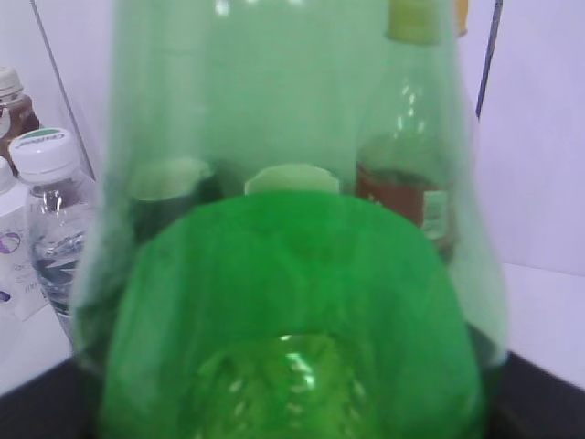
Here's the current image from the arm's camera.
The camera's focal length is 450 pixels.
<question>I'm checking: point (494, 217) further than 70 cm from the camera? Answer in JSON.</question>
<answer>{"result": false}</answer>
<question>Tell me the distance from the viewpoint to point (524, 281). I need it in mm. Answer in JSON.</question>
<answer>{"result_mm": 378}</answer>
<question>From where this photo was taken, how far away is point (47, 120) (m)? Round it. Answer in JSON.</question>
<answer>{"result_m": 0.50}</answer>
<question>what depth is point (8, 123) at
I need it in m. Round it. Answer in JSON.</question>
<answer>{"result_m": 0.40}</answer>
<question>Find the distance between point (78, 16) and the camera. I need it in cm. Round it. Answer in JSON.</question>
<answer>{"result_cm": 42}</answer>
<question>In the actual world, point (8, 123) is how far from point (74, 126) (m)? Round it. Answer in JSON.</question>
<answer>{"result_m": 0.10}</answer>
